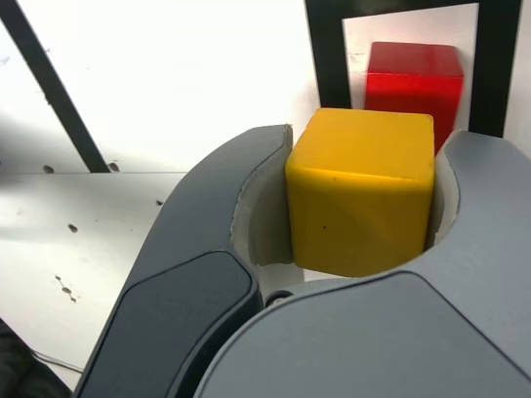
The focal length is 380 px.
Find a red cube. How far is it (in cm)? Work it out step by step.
Position in the image: (414, 80)
Edges: (365, 85), (460, 101)
Span in the image = √((460 − 365)² + (101 − 85)²) = 96 px
True span ≈ 3.9 cm
Distance = focal length × true span ÷ span in the image = 380 × 3.9 ÷ 96 = 15.4 cm
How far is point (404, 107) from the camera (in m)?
0.164
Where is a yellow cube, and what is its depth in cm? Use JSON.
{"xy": [360, 192], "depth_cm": 10.0}
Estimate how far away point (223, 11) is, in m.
0.199
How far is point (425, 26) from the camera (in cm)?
18.2
